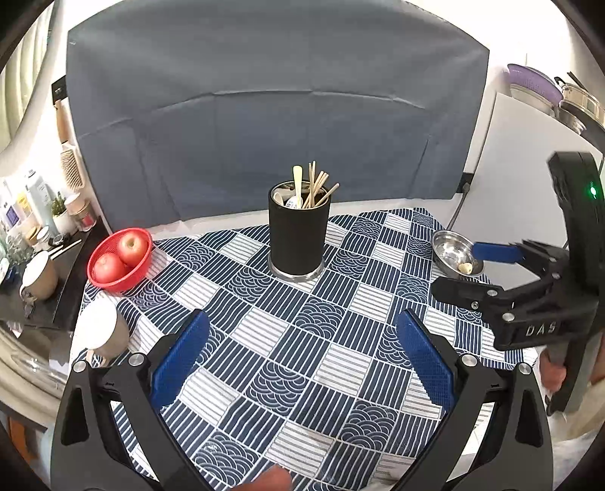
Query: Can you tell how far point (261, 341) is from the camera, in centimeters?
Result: 34.7 cm.
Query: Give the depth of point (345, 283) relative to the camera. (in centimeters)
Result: 44.4 cm.
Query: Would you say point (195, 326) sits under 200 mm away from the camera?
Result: Yes.
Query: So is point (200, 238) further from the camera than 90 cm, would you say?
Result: No.
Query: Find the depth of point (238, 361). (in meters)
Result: 0.317 m.
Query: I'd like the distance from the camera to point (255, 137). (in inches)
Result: 18.1 in.
